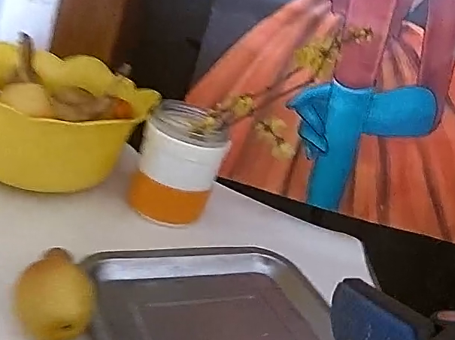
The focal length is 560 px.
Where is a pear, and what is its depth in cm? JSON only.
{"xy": [55, 293], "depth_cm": 33.2}
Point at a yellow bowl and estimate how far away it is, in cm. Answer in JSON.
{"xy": [21, 151], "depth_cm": 47.6}
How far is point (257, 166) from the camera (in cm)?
89.8
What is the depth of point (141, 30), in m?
0.840
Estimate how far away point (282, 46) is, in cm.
82.5
